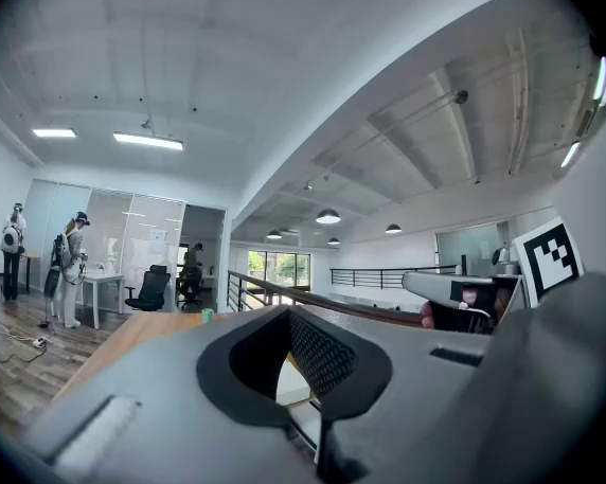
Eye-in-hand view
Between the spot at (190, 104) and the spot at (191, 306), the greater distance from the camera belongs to the spot at (191, 306).
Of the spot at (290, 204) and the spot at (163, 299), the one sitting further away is the spot at (290, 204).
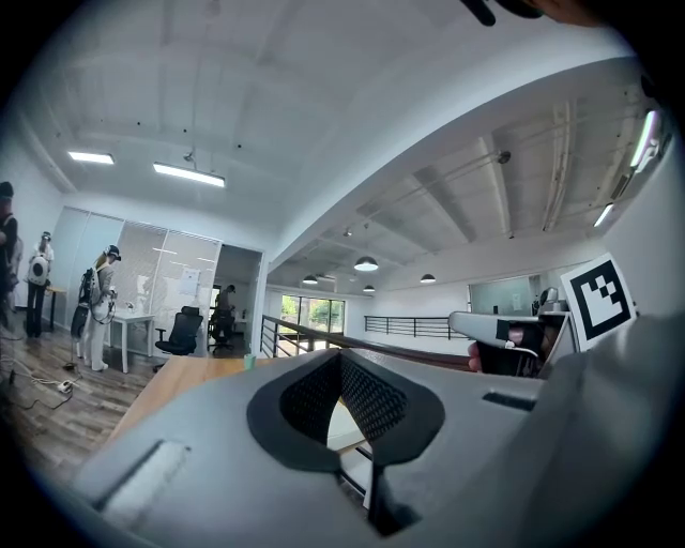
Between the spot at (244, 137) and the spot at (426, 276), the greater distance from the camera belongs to the spot at (426, 276).
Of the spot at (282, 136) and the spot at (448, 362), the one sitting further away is the spot at (282, 136).
